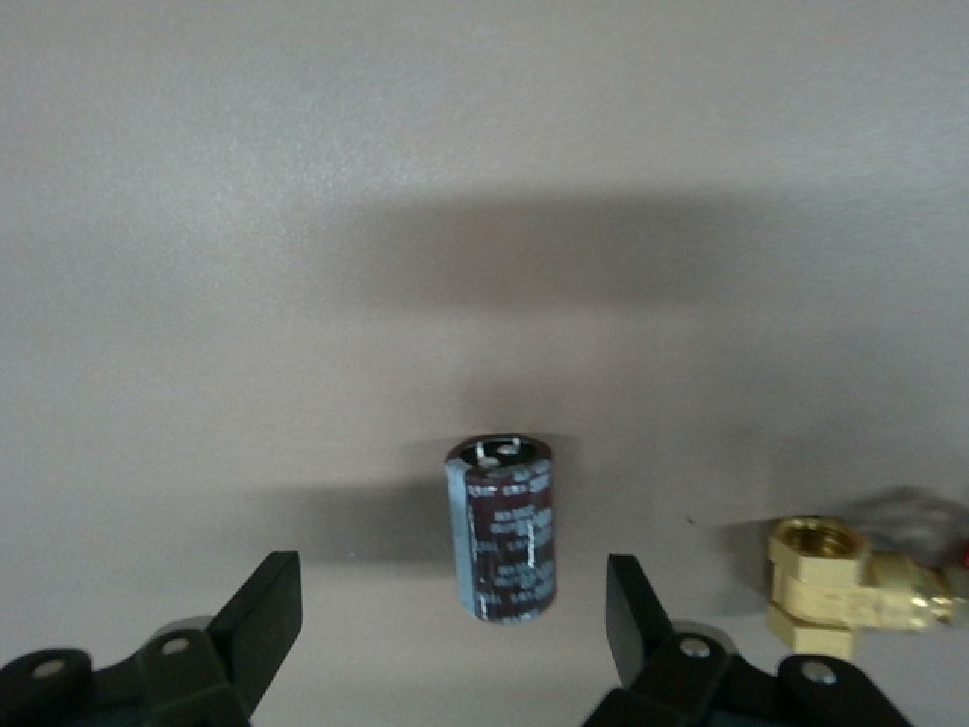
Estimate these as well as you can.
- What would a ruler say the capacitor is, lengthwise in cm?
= 5.3
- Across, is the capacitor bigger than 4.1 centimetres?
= No
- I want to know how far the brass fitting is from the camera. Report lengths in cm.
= 16.7
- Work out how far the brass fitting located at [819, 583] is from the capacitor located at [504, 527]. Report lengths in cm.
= 9.3
